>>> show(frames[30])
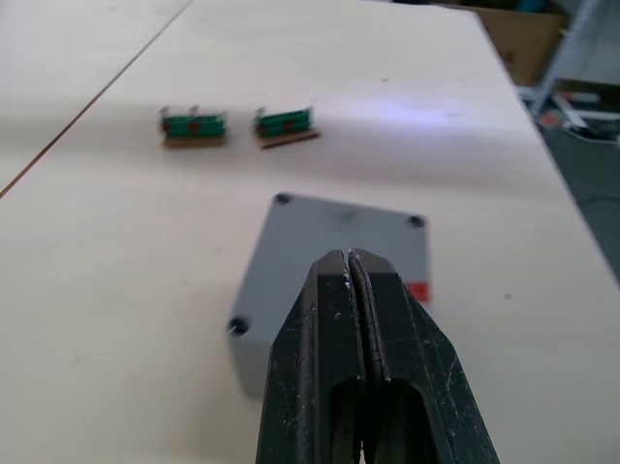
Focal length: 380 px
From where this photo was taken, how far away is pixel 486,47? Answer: 464 millimetres
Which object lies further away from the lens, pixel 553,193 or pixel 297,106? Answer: pixel 297,106
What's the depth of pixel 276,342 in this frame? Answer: 66 millimetres
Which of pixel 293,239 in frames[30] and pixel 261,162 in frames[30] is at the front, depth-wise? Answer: pixel 293,239 in frames[30]
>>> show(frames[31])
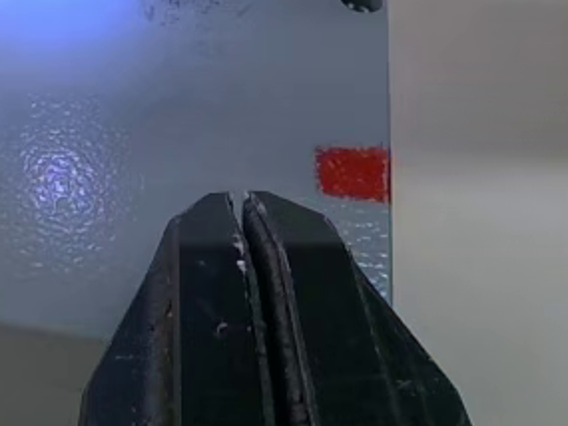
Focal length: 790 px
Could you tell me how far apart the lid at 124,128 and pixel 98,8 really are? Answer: 24 millimetres
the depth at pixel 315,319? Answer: 71 millimetres
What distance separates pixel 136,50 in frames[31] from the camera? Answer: 120 millimetres
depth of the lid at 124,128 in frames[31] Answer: 112 millimetres
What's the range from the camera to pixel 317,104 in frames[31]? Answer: 119 millimetres
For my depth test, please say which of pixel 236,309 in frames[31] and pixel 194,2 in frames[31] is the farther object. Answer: pixel 194,2 in frames[31]
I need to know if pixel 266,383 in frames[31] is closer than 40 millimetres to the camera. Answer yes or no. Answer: no
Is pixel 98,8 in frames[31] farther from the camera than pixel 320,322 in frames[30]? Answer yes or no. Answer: yes
